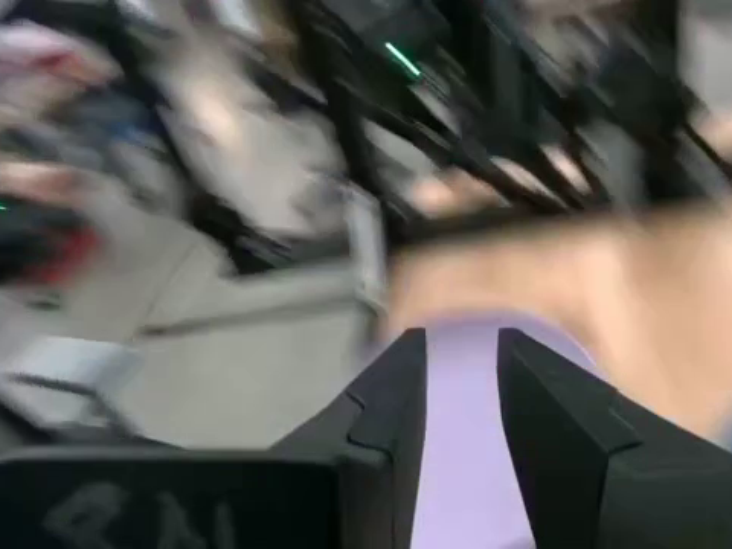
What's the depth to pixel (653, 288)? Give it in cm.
Approximately 48.7 centimeters.
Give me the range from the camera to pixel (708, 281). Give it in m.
Approximately 0.469 meters.
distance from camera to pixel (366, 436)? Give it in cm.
Approximately 6.2 centimeters.
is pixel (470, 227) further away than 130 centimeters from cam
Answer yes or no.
No.
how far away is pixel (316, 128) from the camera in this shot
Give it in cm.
Approximately 59.4 centimeters.
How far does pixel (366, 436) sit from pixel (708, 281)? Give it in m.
Approximately 0.536 meters.
